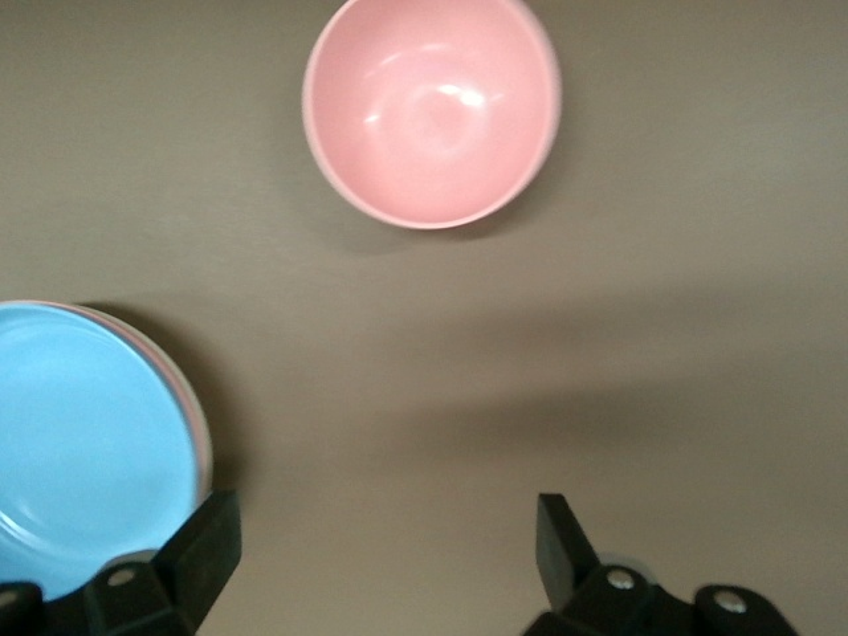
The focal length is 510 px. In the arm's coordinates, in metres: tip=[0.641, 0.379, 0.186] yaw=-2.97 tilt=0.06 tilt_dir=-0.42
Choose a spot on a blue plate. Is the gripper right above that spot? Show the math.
Blue plate: at (98, 463)
Going straight down, the gripper lands at: (421, 385)
Gap right in the picture ≈ -0.225 m
Gap up in the picture ≈ -0.053 m
Picture right, in the arm's axes = (cos(yaw), sin(yaw)) = (cos(-2.97), sin(-2.97)) = (-0.985, -0.171)
Picture up, in the arm's axes = (-sin(yaw), cos(yaw)) = (0.171, -0.985)
Move = gap right × picture right + gap up × picture up = -0.225 × (-0.985, -0.171) + (-0.053) × (0.171, -0.985) = (0.213, 0.091) m
Goal = tip + move = (0.641, 0.379) + (0.213, 0.091) = (0.854, 0.470) m
Distance to move = √(0.213² + 0.091²) = 0.232 m
Lined up (within 0.02 m)? 0.232 ≥ 0.02, so no
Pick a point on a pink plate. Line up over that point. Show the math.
Pink plate: at (431, 96)
Going straight down, the gripper lands at: (421, 385)
Gap right in the picture ≈ 0.010 m
Gap up in the picture ≈ 0.185 m
Picture right, in the arm's axes = (cos(yaw), sin(yaw)) = (cos(-2.97), sin(-2.97)) = (-0.985, -0.171)
Picture up, in the arm's axes = (-sin(yaw), cos(yaw)) = (0.171, -0.985)
Move = gap right × picture right + gap up × picture up = 0.010 × (-0.985, -0.171) + 0.185 × (0.171, -0.985) = (0.022, -0.184) m
Goal = tip + move = (0.641, 0.379) + (0.022, -0.184) = (0.663, 0.195) m
Distance to move = √(0.022² + (-0.184)²) = 0.185 m
Lined up already (within 0.02 m)? 0.185 ≥ 0.02, so no
